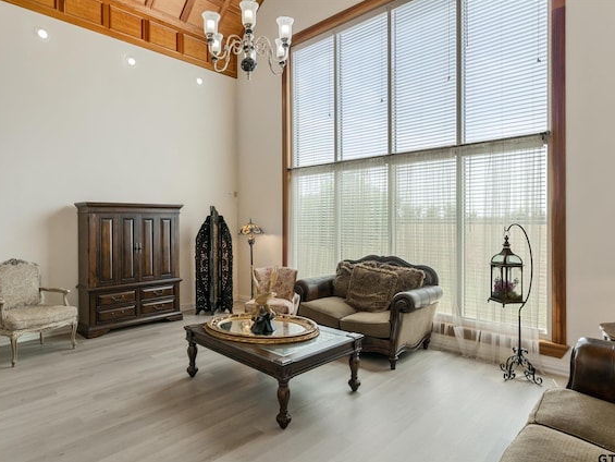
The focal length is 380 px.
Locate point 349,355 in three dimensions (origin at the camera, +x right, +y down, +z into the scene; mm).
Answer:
(367, 1079, 3315)

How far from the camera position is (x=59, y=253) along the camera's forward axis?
5.08m

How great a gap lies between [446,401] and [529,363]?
1.19 m

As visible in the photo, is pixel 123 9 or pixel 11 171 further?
pixel 123 9

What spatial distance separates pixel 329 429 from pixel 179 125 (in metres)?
5.29

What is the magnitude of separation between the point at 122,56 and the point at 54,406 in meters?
4.82

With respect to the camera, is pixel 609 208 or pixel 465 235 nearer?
pixel 609 208

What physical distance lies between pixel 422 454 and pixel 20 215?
5.18 metres

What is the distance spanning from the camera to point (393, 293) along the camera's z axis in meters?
4.40

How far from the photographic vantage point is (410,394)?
129 inches

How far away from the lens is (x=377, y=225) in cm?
514

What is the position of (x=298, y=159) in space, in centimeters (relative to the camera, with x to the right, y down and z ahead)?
(-15, -118, 632)

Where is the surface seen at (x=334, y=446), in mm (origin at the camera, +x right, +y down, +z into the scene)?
(178, 1409, 2507)

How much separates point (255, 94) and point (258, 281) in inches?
139

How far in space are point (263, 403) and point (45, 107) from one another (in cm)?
467

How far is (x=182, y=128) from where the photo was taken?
250 inches

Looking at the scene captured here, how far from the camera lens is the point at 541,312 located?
3.93m

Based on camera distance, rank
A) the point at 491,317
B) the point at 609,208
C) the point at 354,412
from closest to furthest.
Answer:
the point at 354,412 → the point at 609,208 → the point at 491,317

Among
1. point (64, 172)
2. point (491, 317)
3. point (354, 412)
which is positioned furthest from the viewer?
point (64, 172)

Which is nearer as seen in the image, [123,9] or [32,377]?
[32,377]

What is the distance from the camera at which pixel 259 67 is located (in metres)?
6.80

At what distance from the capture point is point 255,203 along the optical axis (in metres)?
6.91

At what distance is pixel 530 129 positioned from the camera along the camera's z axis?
3972mm
